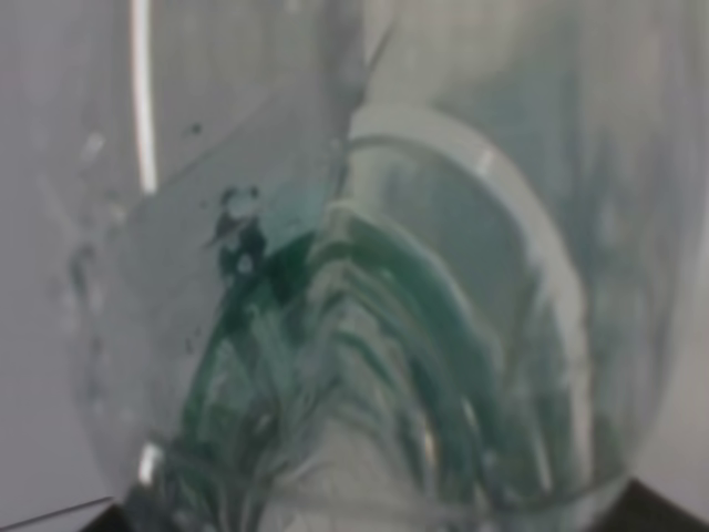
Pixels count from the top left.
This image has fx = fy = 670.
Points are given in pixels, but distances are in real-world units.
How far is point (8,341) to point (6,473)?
79 mm
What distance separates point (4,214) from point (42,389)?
99 mm
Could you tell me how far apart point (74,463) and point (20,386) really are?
56 mm
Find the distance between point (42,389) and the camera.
373 mm
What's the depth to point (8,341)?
358 mm
